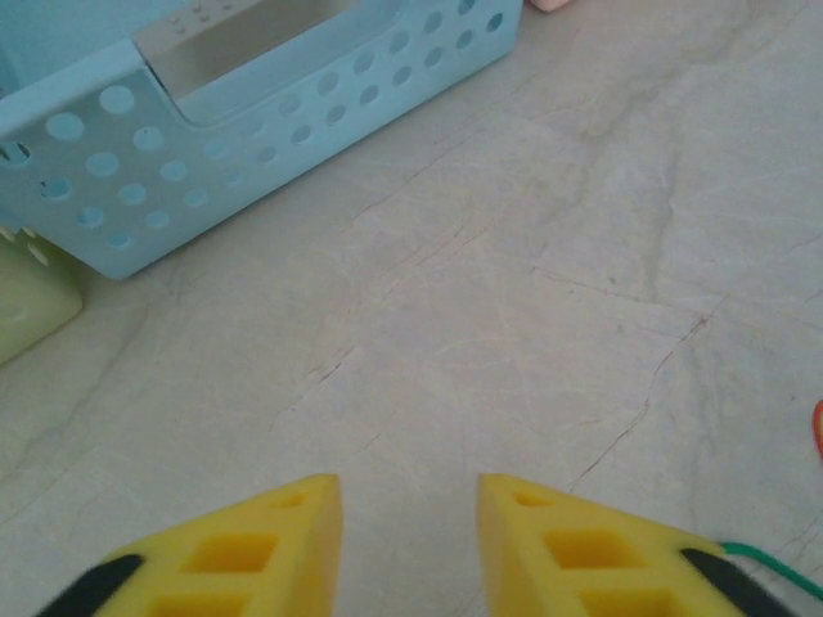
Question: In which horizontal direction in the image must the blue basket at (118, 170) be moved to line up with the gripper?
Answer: right

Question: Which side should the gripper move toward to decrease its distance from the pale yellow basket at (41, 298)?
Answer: left

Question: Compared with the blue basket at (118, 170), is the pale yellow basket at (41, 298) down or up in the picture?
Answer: down

